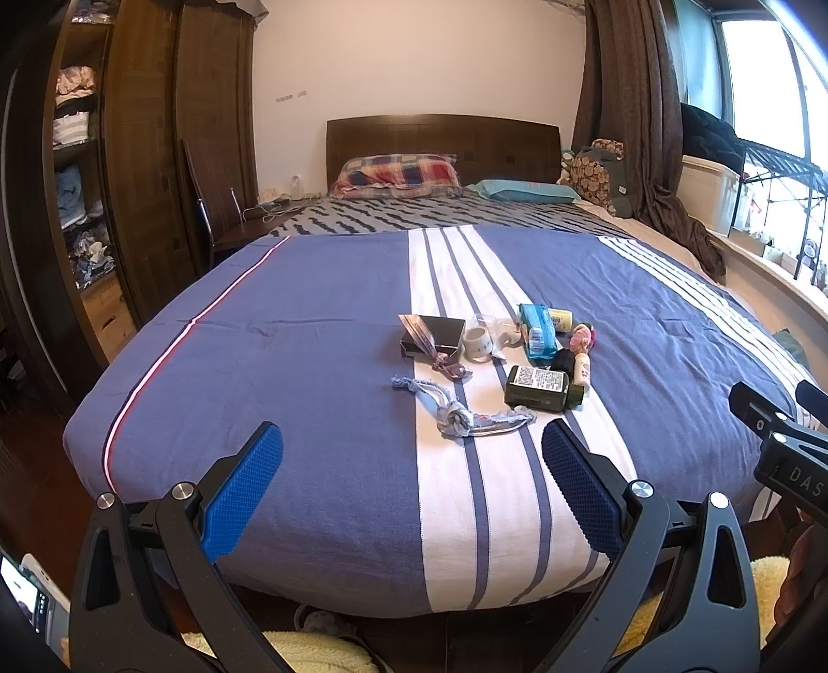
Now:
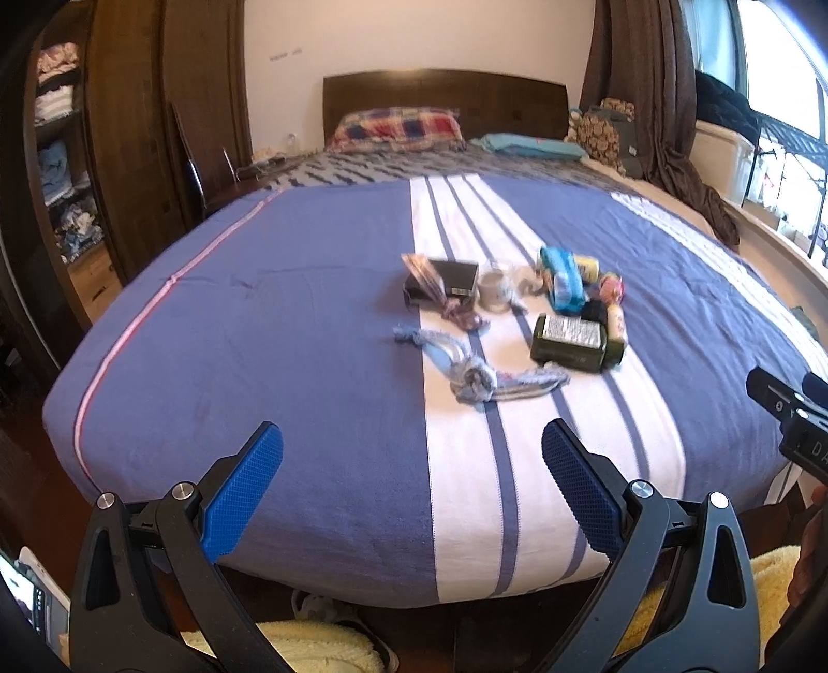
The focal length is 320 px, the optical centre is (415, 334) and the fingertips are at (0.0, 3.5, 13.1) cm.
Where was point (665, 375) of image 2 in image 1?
[625, 412]
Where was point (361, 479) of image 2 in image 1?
[366, 496]
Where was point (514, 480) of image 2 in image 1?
[485, 498]
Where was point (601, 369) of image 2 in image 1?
[563, 409]
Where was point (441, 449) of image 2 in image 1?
[429, 474]
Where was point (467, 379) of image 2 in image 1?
[450, 420]
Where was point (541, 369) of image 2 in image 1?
[512, 411]
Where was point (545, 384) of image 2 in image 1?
[514, 423]
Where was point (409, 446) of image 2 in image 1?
[403, 471]
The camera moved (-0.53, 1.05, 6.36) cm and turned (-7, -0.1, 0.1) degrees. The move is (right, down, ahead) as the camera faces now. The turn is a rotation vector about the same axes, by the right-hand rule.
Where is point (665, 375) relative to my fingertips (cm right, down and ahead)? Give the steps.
In image 1: (625, 412)
Lens distortion: too large to triangulate
Depth ≈ 22.9 cm
Right of the camera ≈ 23.3 cm
Down from the camera ≈ 3.8 cm
Offset = (right, down, depth) − fingertips = (23.3, 3.8, 22.9) − (0.0, 3.5, 13.1) = (23.3, 0.3, 9.8) cm
Between the fingers? no
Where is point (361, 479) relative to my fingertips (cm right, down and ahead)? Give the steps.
In image 1: (366, 496)
Lens distortion: too large to triangulate
Depth ≈ 18.9 cm
Right of the camera ≈ -3.5 cm
Down from the camera ≈ 9.3 cm
Offset = (right, down, depth) − fingertips = (-3.5, 9.3, 18.9) − (0.0, 3.5, 13.1) = (-3.5, 5.8, 5.8) cm
Between the fingers? no
